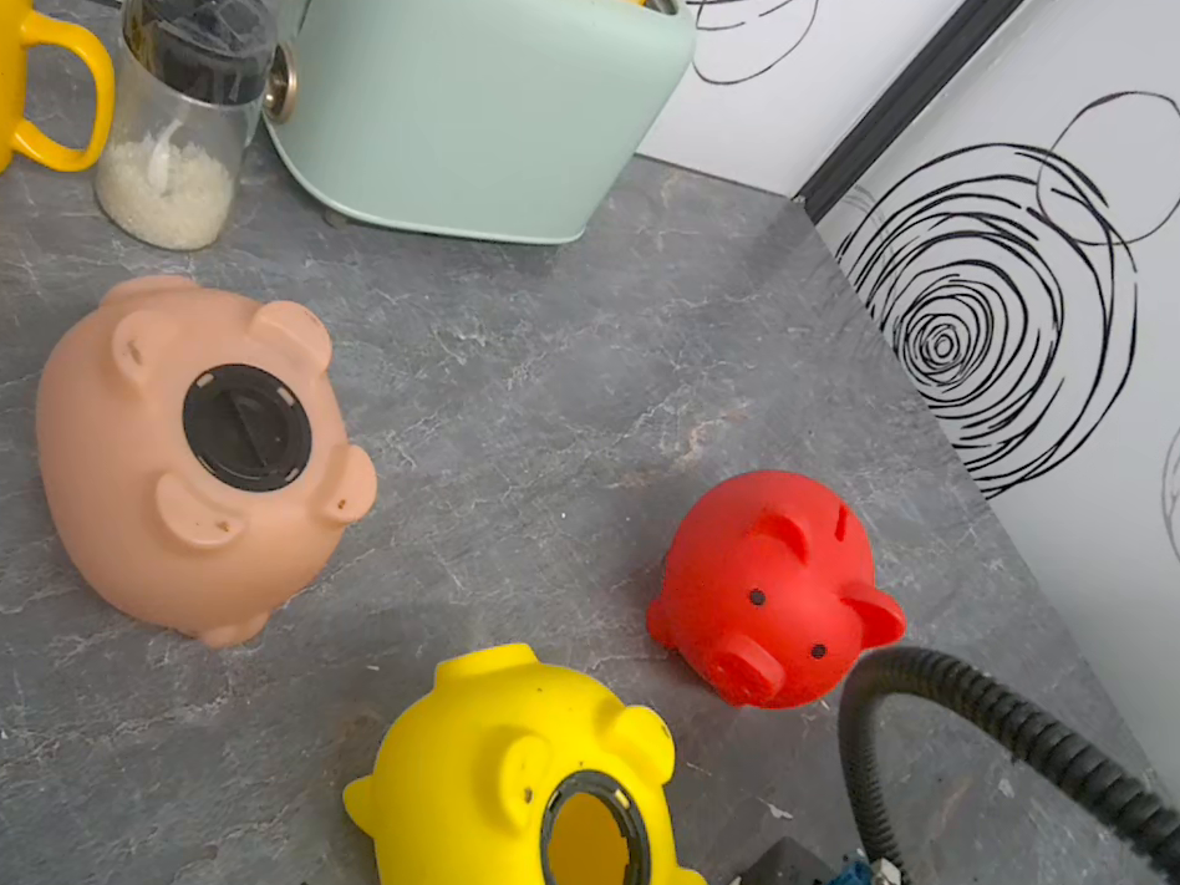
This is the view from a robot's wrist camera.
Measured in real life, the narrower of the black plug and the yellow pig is the black plug.
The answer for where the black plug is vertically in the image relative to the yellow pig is up.
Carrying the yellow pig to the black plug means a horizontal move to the left in the frame.
